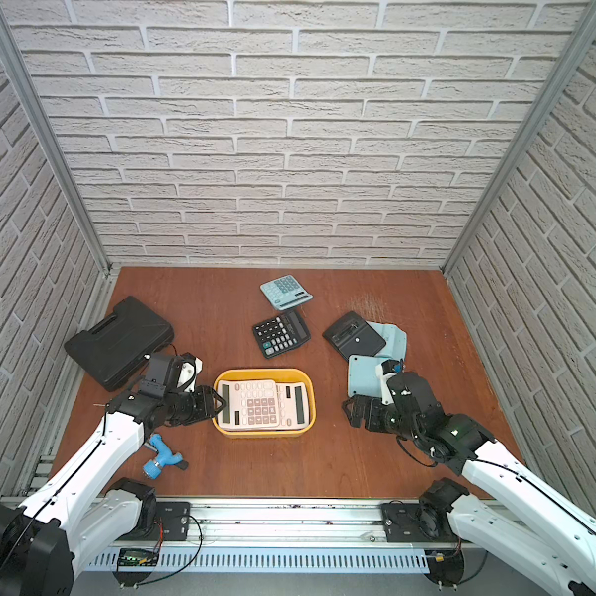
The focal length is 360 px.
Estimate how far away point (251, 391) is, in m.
0.88
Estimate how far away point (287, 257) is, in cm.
124.3
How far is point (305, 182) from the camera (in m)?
1.03
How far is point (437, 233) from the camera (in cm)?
116.5
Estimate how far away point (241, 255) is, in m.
1.24
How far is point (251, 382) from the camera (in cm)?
90.2
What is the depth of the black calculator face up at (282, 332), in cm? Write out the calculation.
Edge pixels: (259, 343), (304, 321)
Actual size ≈ 14.6 cm
Size in the image = sqrt((304 - 259)^2 + (343 - 321)^2) = 50 px
Depth = focal length * actual size / size in the image = 360 * 14.6 / 50 = 105.1 cm
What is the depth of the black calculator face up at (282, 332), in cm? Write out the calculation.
Edge pixels: (273, 315), (290, 349)
Actual size ≈ 11.4 cm
Size in the image = sqrt((290 - 273)^2 + (349 - 315)^2) = 38 px
Depth = focal length * actual size / size in the image = 360 * 11.4 / 38 = 108.0 cm
